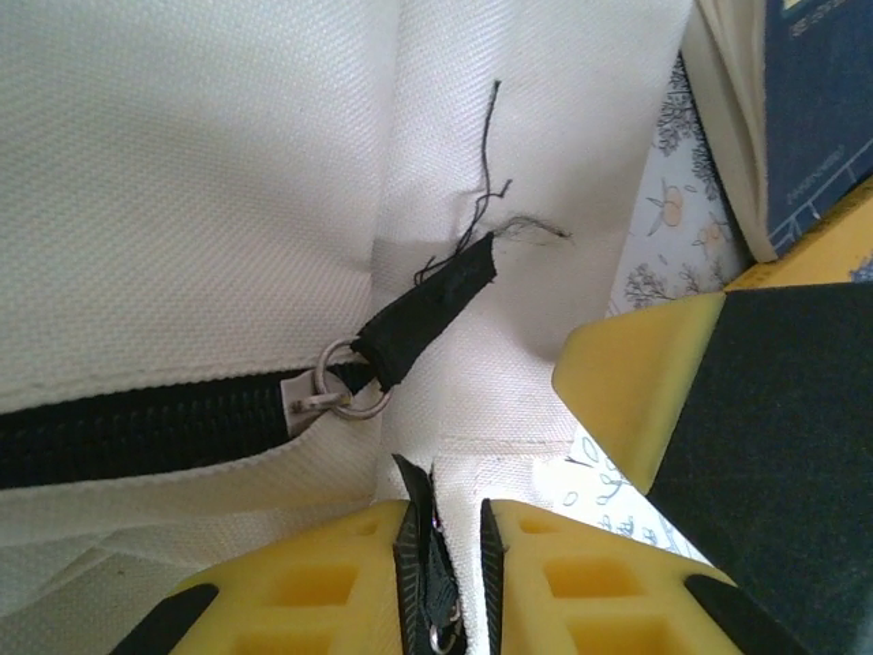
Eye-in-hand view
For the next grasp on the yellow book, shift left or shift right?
Right.
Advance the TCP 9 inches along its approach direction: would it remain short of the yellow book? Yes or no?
No.
